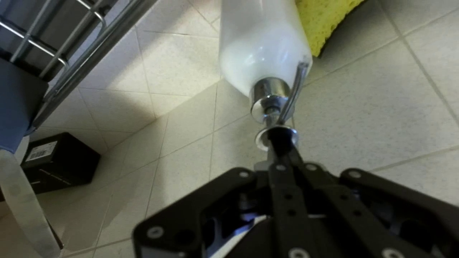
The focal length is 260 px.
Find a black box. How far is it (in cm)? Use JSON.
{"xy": [61, 162], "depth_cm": 47.3}
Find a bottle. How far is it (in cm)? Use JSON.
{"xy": [263, 46], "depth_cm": 18.5}
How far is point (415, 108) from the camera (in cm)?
18.8
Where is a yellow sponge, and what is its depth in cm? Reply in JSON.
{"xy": [324, 21], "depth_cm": 24.1}
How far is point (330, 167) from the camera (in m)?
0.209
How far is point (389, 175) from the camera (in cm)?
17.8
